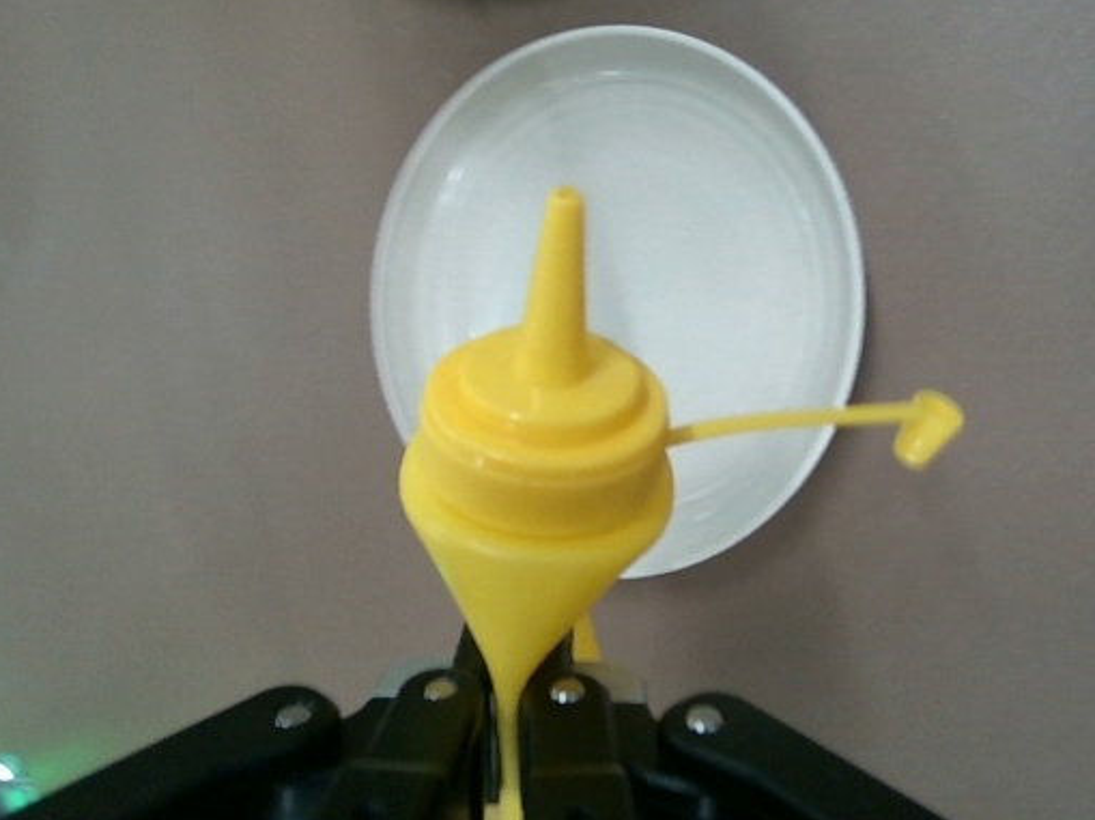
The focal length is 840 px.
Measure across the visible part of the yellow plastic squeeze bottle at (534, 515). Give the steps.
Physical size: about 4.0 cm
Edge pixels: (405, 455), (634, 561)
Apparent size = sqrt((634 - 405)^2 + (561 - 455)^2) = 252 px
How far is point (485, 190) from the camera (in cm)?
35.2
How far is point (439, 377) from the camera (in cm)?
13.4
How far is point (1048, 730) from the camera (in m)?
0.253
